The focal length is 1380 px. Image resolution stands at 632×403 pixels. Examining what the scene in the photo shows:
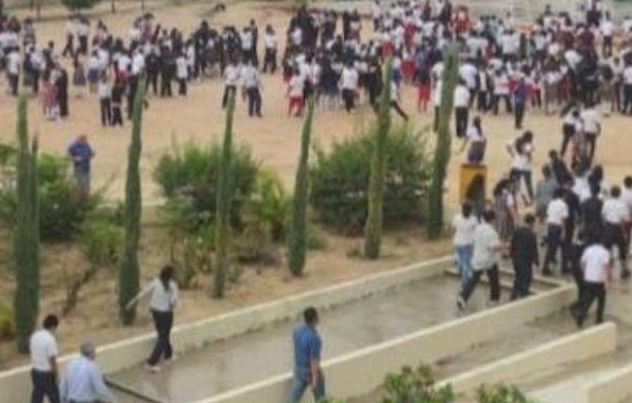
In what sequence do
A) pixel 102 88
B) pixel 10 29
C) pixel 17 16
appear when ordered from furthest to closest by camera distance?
pixel 17 16 > pixel 10 29 > pixel 102 88

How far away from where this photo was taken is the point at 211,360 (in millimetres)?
13740

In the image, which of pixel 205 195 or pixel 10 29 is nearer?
pixel 205 195

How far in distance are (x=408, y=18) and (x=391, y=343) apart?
68.4ft

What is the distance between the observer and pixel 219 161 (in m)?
16.9

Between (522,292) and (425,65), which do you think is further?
(425,65)

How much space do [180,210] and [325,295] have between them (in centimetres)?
268

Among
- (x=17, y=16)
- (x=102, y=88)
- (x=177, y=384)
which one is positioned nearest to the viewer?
(x=177, y=384)

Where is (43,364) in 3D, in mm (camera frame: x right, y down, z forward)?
(-2275, 1359, 11796)

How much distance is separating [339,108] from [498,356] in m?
13.4

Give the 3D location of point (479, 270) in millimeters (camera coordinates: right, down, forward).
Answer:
(1761, 745, 14803)

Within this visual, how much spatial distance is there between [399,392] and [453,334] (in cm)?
334

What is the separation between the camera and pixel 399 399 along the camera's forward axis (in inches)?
417

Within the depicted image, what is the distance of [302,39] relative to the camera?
1297 inches

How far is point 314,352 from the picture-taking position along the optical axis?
11780 mm

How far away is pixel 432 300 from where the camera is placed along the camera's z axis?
50.9ft

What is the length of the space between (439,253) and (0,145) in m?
5.56

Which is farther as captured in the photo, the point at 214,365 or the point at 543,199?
the point at 543,199

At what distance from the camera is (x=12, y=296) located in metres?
15.0

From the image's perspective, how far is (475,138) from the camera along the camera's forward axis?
1892cm

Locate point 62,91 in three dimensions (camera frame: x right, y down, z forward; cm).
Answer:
(-462, -200, 2565)

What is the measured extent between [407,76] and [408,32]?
1.84 metres

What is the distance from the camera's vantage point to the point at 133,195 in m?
14.4
